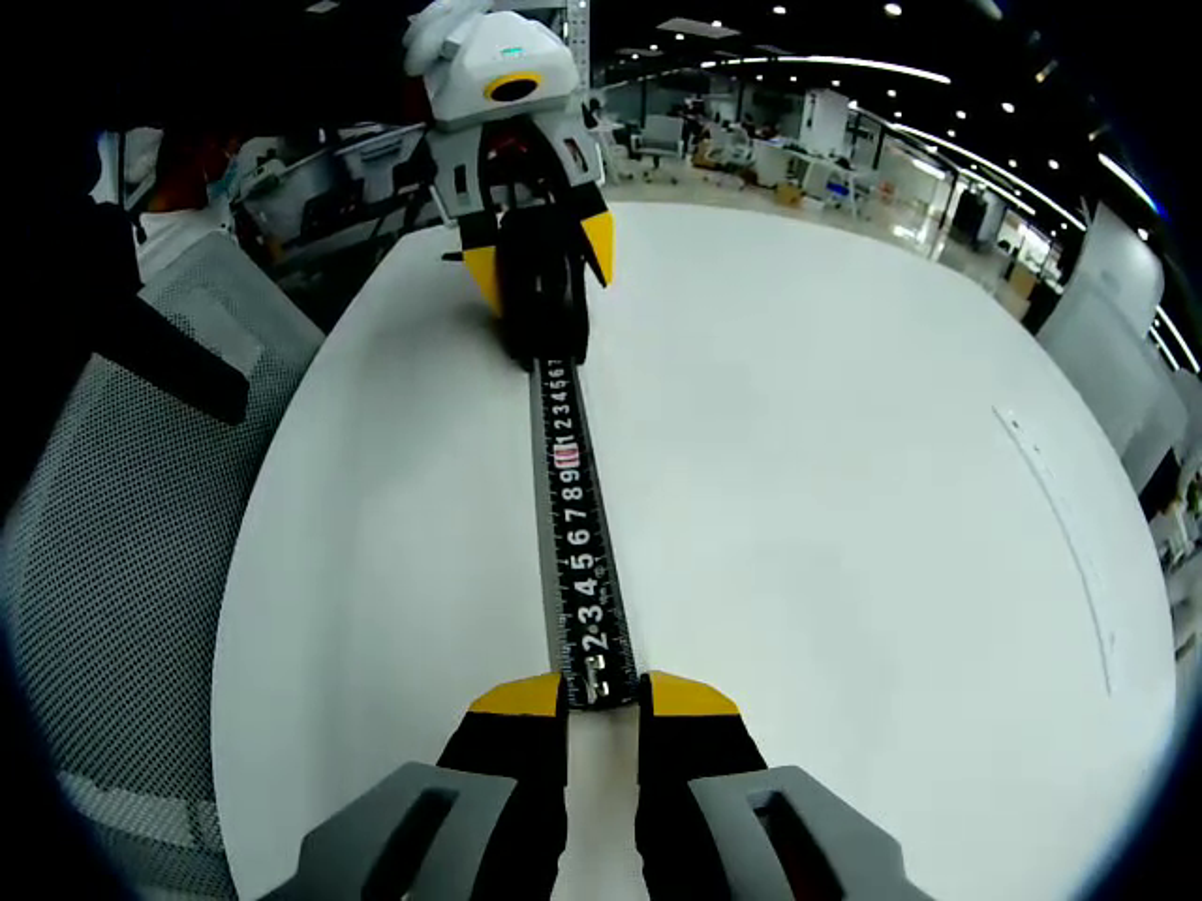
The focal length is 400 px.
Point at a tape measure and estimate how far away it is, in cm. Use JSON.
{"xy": [586, 595], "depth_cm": 13.6}
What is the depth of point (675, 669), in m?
0.129
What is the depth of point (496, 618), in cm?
13.9
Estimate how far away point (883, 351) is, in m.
0.243
